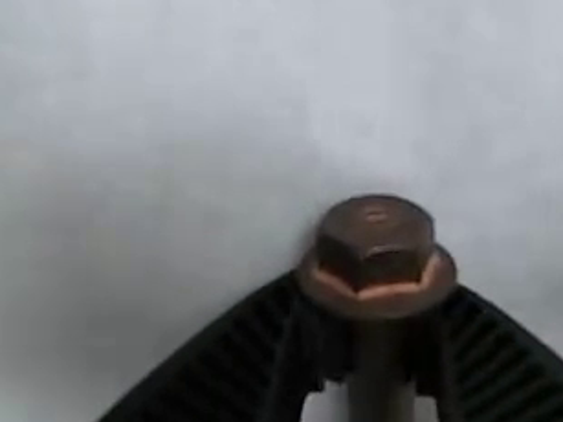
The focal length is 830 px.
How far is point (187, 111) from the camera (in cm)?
12.5
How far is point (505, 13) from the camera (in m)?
0.12
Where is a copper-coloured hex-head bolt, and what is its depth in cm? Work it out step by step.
Pixel: (375, 265)
Opposite edges: (307, 256), (450, 256)
Span in pixels = 450 - 307 = 143 px
Physical span ≈ 2.1 cm
Distance from the camera = focal length * physical span / span in pixels = 830 * 2.1 / 143 = 12.2 cm
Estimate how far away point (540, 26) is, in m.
0.12
